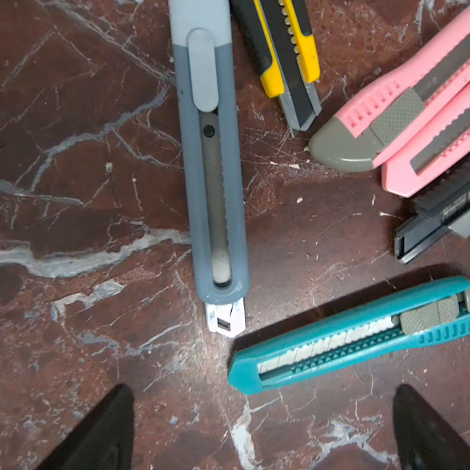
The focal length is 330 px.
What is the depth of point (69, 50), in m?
0.156
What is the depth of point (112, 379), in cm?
17.5
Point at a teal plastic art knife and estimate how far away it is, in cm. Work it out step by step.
Position in the image: (442, 310)
Edge pixels: (354, 308), (368, 358)
Apparent size = √((368 - 354)² + (358 - 308)²) = 52 px
Real size ≈ 2.8 cm
Depth = focal length × real size / apparent size = 330 × 2.8 / 52 = 17.8 cm
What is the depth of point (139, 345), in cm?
17.5
